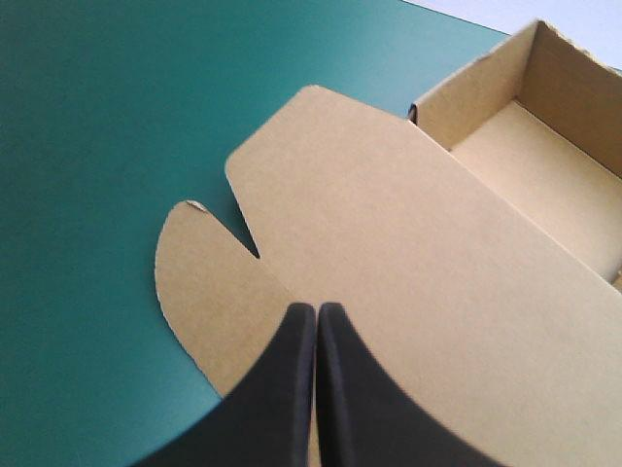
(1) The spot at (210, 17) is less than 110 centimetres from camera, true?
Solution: yes
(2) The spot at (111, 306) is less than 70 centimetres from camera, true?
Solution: yes
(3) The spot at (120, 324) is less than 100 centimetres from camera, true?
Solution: yes
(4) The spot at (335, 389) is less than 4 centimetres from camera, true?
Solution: no
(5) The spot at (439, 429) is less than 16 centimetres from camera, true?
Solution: yes
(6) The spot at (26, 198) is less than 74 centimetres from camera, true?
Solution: yes
